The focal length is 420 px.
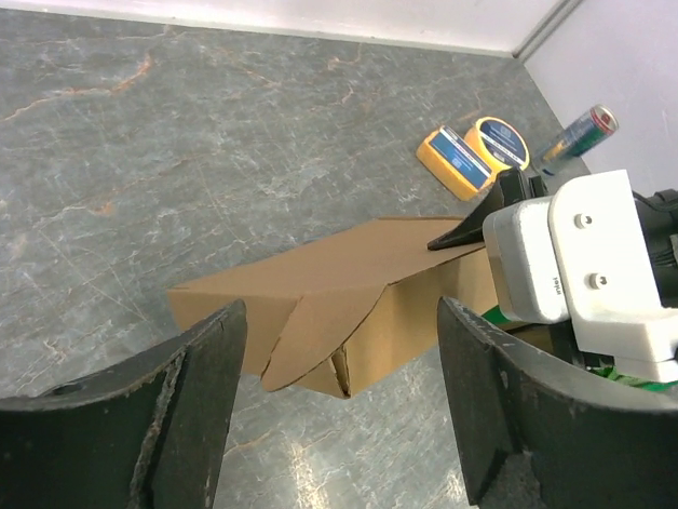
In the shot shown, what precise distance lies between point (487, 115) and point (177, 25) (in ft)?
1.727

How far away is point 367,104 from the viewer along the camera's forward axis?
641 mm

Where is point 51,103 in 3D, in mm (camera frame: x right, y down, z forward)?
(-301, -158, 444)

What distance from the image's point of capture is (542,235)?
0.444ft

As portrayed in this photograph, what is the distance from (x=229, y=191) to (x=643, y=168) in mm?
759

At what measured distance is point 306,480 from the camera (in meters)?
0.386

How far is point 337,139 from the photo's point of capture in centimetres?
58.4

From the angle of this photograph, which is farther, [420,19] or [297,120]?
[420,19]

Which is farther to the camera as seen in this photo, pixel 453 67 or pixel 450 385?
pixel 453 67

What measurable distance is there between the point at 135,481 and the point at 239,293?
214 mm

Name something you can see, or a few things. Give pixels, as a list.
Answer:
- paper box (351,269)

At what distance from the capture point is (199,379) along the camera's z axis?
0.334 feet

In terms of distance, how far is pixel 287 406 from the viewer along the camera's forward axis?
16.05 inches

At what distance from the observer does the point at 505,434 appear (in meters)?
0.086

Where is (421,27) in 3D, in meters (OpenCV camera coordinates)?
(0.151, -0.416, 0.767)

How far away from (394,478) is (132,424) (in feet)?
1.338

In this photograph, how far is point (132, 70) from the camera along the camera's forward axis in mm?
501

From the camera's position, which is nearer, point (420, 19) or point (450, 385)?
point (450, 385)
